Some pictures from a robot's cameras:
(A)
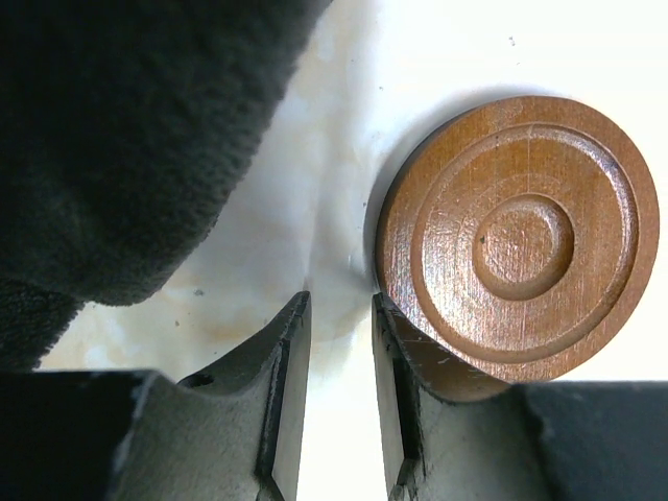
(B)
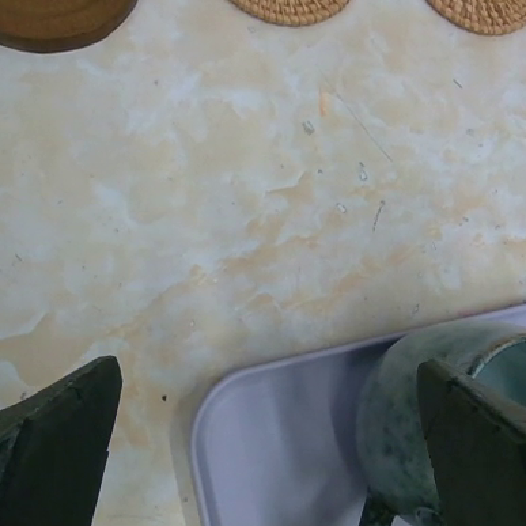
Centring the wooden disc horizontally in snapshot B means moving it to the right.
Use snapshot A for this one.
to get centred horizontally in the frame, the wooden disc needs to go left.
